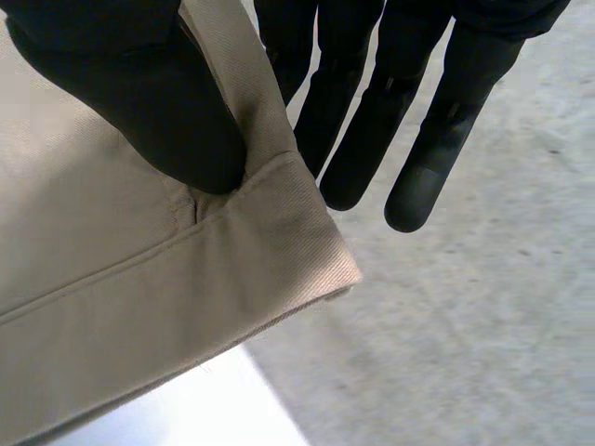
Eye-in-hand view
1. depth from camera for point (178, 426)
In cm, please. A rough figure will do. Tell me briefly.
The depth of point (178, 426) is 41 cm.
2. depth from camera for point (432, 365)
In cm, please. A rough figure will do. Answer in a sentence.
From the look of it, point (432, 365) is 55 cm from the camera.
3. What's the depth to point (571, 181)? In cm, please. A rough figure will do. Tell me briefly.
The z-distance from the camera to point (571, 181) is 50 cm.
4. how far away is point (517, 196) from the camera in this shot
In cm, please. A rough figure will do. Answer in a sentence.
From the viewpoint of this photo, point (517, 196) is 52 cm away.
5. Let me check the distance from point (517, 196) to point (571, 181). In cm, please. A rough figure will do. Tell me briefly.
Between point (517, 196) and point (571, 181), the distance is 7 cm.
